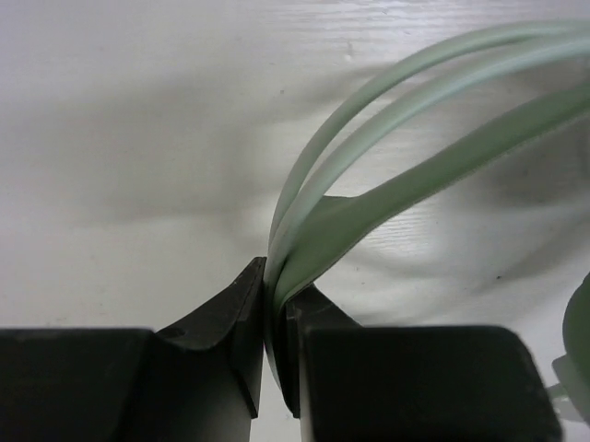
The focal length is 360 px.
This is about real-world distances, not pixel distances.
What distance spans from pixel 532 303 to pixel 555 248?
0.04 meters

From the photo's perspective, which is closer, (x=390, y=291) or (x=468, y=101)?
(x=468, y=101)

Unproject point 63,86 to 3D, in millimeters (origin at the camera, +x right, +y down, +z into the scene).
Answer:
(-101, -60, 153)

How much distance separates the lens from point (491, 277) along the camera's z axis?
211mm

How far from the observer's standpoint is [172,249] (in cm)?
18.8

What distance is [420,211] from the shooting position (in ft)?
0.62

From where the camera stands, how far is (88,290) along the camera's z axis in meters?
0.20

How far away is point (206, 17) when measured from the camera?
0.481ft

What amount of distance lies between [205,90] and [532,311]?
229 mm

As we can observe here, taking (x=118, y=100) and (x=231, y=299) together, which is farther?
(x=118, y=100)

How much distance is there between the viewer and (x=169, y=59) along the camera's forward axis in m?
0.15

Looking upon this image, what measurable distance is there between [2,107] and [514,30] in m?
0.23

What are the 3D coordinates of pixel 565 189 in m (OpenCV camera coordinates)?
(0.143, -0.020, 0.191)

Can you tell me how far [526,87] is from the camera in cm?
16.7

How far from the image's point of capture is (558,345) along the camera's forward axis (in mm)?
239

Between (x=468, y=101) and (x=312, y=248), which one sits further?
(x=468, y=101)

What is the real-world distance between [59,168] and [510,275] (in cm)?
24.8

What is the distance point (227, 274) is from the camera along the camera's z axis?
0.645 ft

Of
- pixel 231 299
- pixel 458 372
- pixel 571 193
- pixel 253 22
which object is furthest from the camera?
pixel 571 193

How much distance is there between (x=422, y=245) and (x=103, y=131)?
0.17m

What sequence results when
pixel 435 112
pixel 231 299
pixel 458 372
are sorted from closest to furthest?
1. pixel 458 372
2. pixel 231 299
3. pixel 435 112

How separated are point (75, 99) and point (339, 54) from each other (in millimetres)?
117

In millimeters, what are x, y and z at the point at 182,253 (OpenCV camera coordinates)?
(-61, 14, 189)
